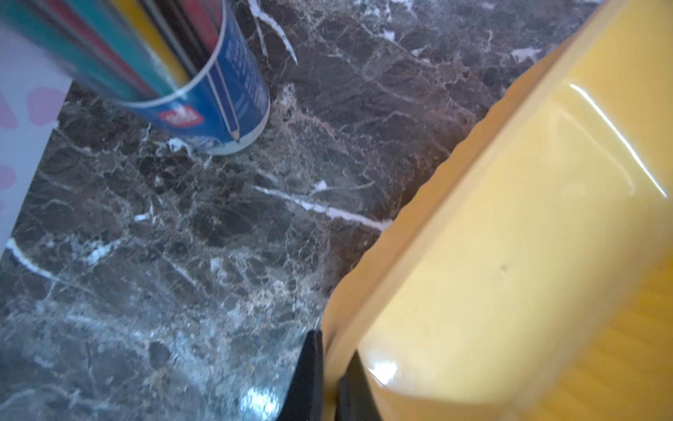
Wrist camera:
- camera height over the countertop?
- 15.9 cm.
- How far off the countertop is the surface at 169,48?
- 8.3 cm.
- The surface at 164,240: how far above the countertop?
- 0.0 cm.
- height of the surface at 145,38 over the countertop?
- 9.0 cm.
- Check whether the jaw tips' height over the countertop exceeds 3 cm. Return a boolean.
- True.
